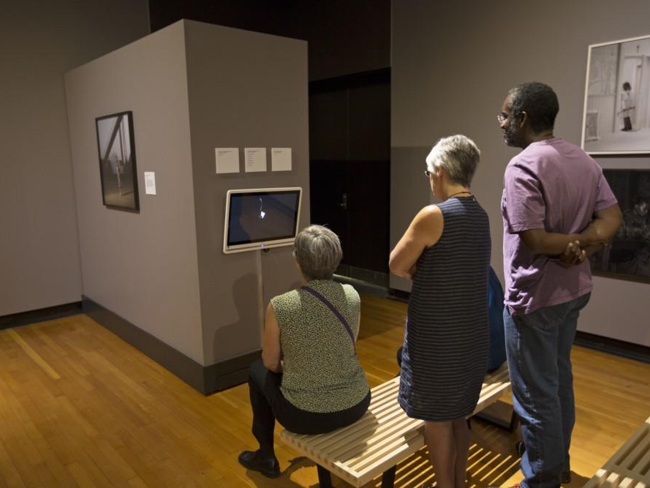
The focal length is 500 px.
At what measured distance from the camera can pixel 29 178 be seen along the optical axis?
16.2 ft

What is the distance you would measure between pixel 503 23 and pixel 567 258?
337 centimetres

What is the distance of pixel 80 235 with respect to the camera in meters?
5.23

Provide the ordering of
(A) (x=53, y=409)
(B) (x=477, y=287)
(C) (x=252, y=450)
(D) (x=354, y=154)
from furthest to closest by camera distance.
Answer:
1. (D) (x=354, y=154)
2. (A) (x=53, y=409)
3. (C) (x=252, y=450)
4. (B) (x=477, y=287)

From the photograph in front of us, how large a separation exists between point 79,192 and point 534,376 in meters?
4.74

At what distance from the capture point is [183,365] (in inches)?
141

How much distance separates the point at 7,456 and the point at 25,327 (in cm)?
252

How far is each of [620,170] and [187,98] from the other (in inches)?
128

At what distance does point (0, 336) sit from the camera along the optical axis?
468 centimetres

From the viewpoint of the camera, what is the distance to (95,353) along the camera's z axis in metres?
4.18

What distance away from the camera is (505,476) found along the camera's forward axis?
2.47m

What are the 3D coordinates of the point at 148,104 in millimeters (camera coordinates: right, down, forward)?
(-1273, -1005, 3562)

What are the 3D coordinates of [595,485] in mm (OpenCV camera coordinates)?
(1002, 894, 1841)

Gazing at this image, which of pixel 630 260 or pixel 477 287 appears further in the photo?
pixel 630 260

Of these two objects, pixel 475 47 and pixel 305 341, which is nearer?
pixel 305 341

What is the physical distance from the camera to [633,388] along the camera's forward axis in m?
3.41

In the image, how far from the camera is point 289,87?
3.60 m

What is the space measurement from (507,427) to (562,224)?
1.53m

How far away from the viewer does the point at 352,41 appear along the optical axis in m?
5.88

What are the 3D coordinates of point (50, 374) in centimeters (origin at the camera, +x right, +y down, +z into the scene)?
(-210, 100, 379)

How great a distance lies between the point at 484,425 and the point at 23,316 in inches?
178

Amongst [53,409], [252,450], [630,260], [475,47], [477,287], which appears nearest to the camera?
[477,287]

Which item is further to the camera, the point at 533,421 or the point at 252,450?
the point at 252,450
